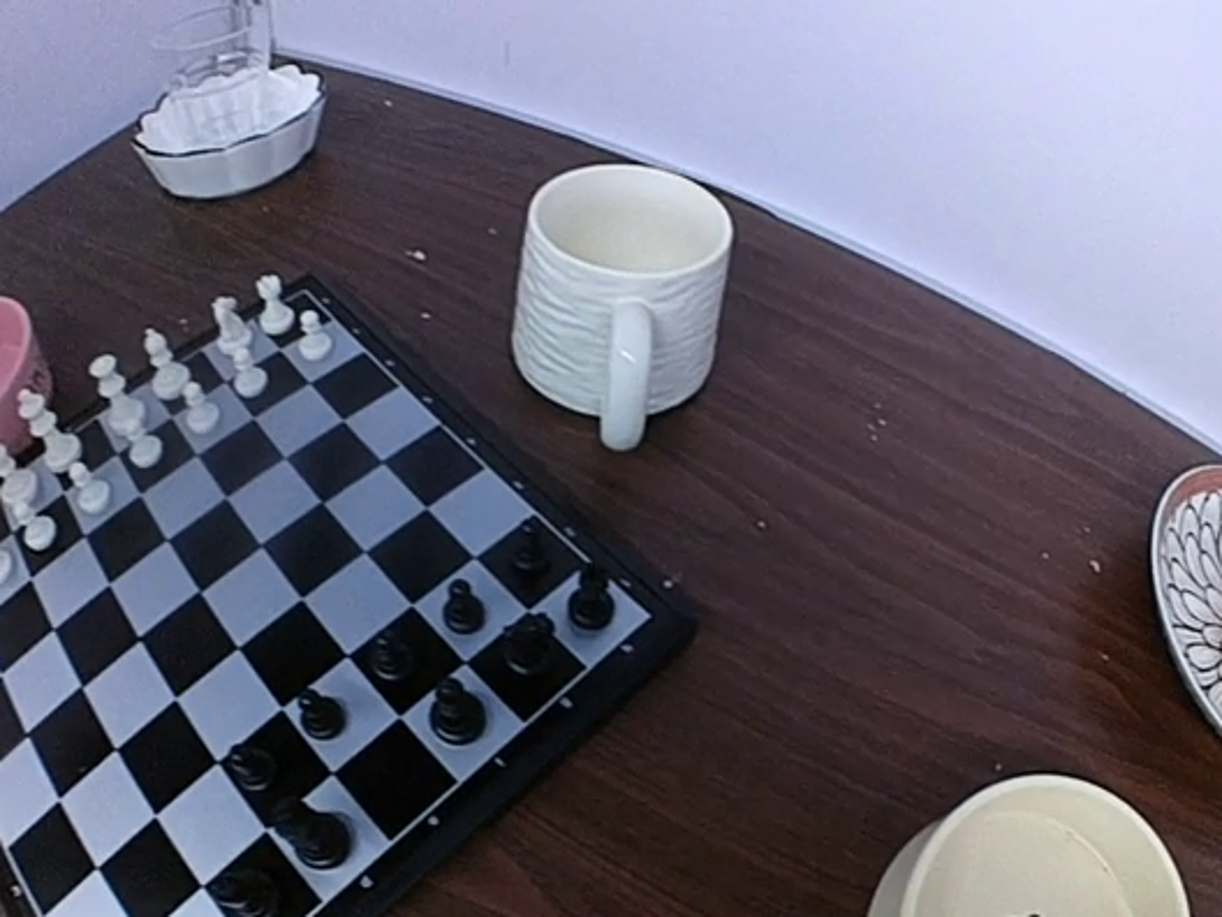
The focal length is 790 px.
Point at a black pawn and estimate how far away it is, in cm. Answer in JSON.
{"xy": [459, 716], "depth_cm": 25.5}
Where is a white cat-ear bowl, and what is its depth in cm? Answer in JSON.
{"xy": [1044, 874], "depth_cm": 27.5}
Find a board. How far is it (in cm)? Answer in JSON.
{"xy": [241, 568], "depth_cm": 27.0}
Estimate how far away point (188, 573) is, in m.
0.263
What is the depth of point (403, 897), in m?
0.225
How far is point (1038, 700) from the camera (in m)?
0.332
